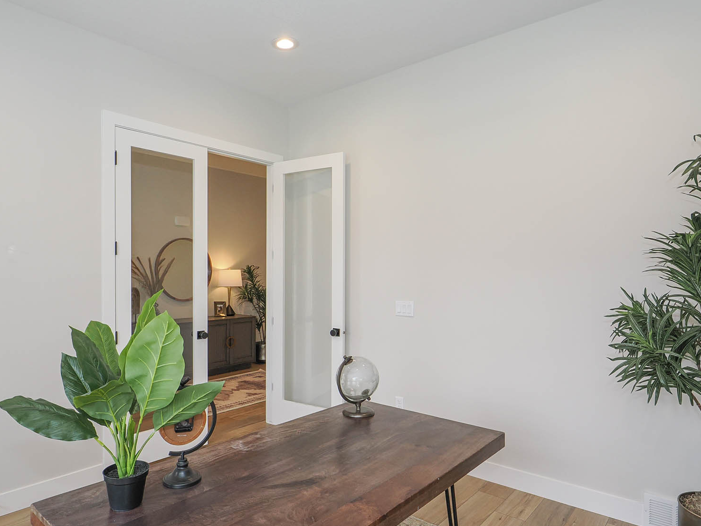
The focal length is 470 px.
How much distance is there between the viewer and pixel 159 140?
10.5 ft

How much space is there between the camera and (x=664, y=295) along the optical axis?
93.3 inches

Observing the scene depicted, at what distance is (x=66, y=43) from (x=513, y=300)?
312 centimetres

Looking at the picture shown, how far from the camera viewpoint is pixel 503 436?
76.2 inches

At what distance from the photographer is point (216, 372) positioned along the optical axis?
243 inches

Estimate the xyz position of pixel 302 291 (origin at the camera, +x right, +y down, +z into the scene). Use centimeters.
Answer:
(-41, 24, 399)

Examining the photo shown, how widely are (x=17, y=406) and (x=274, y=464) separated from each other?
795mm

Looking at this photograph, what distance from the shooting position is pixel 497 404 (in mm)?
3033

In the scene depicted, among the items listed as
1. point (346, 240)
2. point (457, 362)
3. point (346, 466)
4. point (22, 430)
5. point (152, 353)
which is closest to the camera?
point (152, 353)

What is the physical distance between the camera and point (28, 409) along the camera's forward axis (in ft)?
3.77

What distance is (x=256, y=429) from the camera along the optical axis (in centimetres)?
391

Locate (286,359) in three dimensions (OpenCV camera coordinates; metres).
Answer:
(-0.56, 0.83, 4.03)

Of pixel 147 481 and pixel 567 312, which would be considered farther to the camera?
pixel 567 312

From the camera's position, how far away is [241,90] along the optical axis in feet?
12.5

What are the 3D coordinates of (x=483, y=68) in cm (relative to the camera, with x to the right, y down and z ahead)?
(85, -125, 315)

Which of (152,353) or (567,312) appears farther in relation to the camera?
(567,312)

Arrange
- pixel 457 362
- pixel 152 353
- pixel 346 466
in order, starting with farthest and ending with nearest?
pixel 457 362, pixel 346 466, pixel 152 353

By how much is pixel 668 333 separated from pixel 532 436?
3.70ft

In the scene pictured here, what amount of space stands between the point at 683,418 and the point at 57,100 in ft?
12.6

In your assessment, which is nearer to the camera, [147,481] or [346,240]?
[147,481]

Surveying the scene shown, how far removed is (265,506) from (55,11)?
290 cm

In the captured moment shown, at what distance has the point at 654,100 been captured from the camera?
8.41ft

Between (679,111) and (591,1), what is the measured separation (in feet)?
2.59
